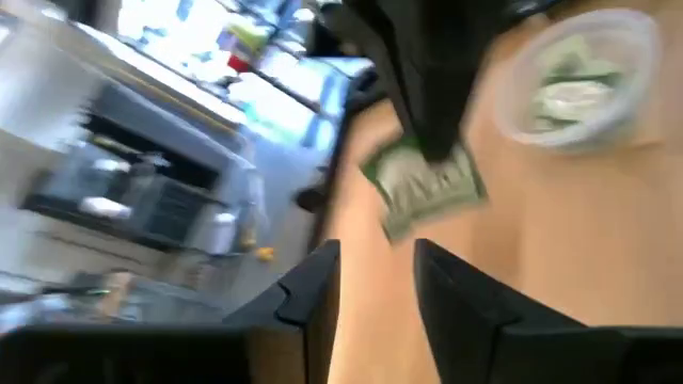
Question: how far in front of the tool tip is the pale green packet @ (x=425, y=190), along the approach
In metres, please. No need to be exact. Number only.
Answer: 0.04

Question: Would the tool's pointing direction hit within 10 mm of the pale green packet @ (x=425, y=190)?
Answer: no

